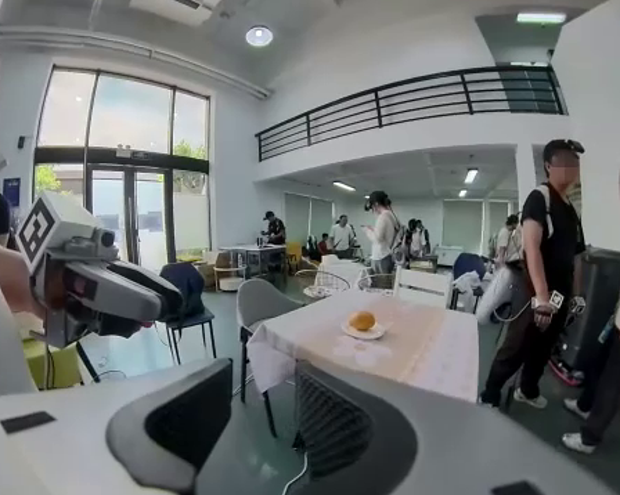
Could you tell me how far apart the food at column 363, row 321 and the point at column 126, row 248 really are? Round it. 14 ft
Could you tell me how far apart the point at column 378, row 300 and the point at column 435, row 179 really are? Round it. 17 ft
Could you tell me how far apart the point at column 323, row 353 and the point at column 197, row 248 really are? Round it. 15 ft
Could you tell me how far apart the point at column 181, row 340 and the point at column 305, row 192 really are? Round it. 20 ft
